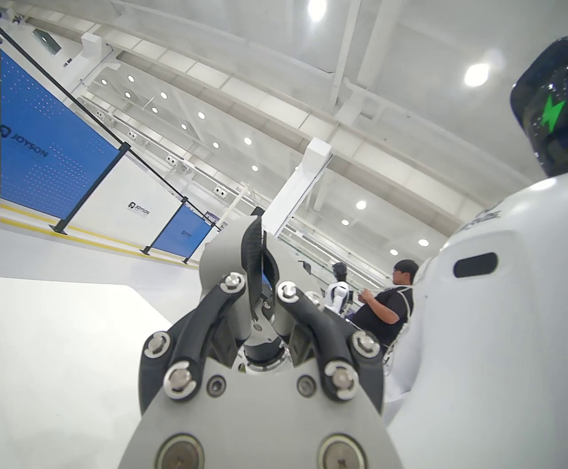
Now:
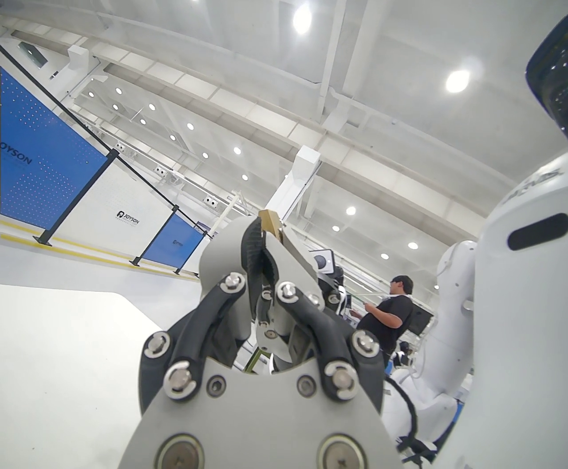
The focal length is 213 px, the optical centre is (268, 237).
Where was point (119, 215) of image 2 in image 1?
[130, 206]
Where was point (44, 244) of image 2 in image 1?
[60, 233]
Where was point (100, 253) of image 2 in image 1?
[113, 241]
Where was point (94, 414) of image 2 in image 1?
[101, 392]
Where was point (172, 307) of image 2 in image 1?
[180, 294]
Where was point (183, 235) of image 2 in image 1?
[191, 226]
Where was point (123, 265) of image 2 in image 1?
[134, 254]
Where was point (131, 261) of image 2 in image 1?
[142, 250]
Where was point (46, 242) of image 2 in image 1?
[61, 231]
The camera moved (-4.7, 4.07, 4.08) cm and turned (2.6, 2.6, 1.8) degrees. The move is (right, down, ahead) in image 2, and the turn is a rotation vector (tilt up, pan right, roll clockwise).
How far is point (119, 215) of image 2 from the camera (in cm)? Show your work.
Match in image 1: (130, 206)
Lens distortion: small
Corrected for the turn = (130, 206) rotated by (-2.6, -2.6, -1.8) degrees = (116, 220)
Disparity in y = 220 − 215 = 5 px, too small to triangulate
Depth by eye ≈ 255.2 cm
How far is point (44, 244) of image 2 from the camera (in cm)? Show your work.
Match in image 1: (60, 233)
Lens distortion: too large to triangulate
Depth by eye ≈ 185.9 cm
